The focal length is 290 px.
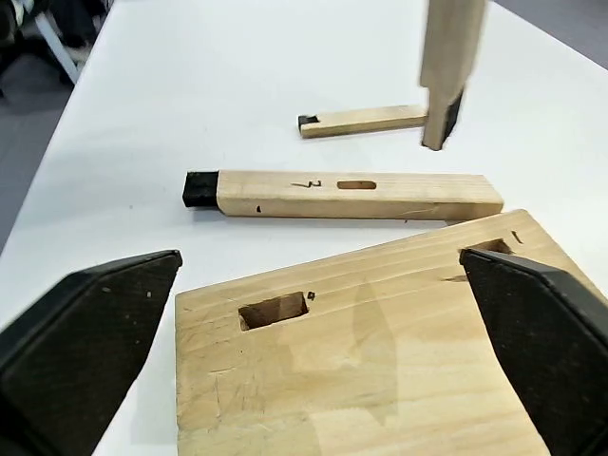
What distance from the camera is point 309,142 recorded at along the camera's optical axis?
28.9 cm

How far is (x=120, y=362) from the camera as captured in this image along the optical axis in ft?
0.229

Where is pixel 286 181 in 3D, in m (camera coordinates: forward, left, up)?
(0.220, 0.022, 0.046)

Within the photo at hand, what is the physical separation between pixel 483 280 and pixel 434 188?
0.497 ft

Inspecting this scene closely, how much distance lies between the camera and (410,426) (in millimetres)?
125

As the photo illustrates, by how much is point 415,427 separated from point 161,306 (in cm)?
11.5

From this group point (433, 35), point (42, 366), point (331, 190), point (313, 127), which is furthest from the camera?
point (313, 127)

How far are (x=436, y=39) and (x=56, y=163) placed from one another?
0.327 m

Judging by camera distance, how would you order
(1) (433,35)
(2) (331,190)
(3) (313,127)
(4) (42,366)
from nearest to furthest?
(4) (42,366) < (1) (433,35) < (2) (331,190) < (3) (313,127)

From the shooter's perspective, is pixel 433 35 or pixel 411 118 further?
pixel 411 118

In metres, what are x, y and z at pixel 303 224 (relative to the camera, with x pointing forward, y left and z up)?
(0.226, 0.009, 0.014)

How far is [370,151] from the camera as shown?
280 mm

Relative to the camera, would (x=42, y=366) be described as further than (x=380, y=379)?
No

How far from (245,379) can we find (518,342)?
11.0 centimetres

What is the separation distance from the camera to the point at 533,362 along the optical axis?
67 mm

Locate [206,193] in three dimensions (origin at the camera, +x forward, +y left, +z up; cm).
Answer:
(21.9, 8.3, 3.7)

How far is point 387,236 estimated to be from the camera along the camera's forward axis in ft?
0.724

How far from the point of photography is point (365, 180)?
0.225 meters

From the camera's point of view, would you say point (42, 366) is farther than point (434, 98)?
No

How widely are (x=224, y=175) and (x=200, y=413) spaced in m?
0.163

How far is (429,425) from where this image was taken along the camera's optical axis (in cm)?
12.6

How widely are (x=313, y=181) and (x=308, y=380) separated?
5.54 inches

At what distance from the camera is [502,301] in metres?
0.079
